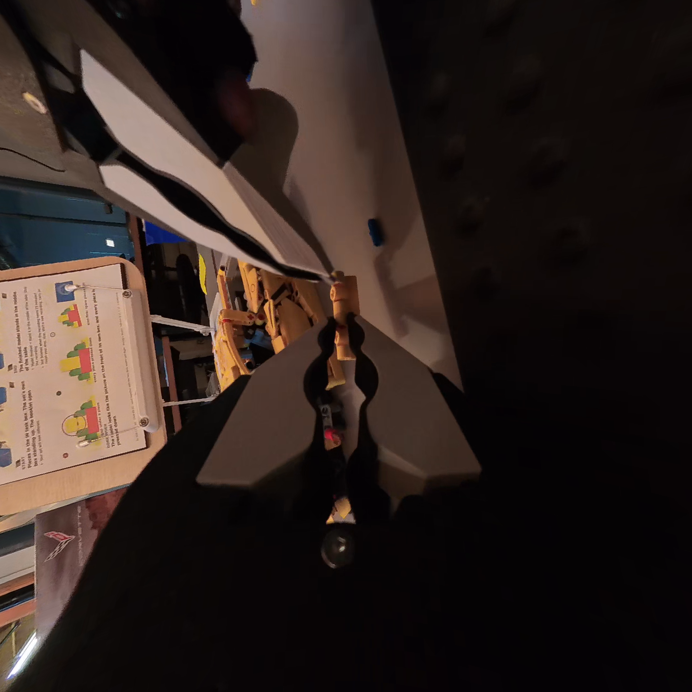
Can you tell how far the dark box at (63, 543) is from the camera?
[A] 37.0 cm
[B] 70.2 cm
[A]
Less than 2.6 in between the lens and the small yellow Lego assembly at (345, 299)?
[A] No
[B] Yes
[A]
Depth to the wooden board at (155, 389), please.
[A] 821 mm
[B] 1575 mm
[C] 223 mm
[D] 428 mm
[D]
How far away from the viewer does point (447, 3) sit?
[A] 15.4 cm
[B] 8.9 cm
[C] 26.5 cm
[B]
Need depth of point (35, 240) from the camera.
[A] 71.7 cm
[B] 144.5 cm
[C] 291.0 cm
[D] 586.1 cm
[C]
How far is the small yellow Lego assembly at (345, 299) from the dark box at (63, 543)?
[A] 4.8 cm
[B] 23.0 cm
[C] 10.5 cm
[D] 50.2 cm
[D]
